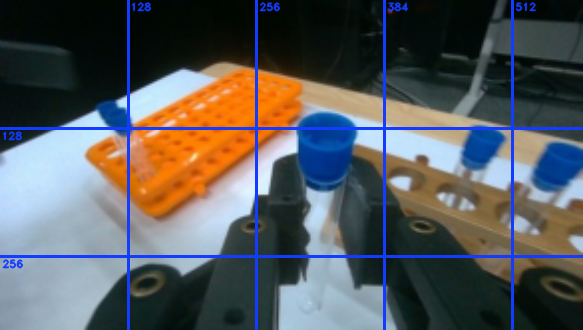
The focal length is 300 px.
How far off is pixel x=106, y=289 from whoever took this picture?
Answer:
24.6 centimetres.
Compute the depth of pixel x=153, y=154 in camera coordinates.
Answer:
30.9 centimetres.
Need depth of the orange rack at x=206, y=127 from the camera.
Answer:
34.6 centimetres.
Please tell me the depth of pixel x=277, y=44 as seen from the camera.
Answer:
157.5 centimetres.
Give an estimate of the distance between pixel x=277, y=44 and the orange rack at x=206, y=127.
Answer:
136.4 centimetres.
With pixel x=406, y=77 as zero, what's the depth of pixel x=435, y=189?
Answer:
-167.2 centimetres.
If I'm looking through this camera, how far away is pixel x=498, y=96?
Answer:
154.0 centimetres.
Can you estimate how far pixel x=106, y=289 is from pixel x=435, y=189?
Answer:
26.4 centimetres.
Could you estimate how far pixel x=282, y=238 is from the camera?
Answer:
7.6 centimetres.
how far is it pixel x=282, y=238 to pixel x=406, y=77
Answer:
199.1 centimetres.
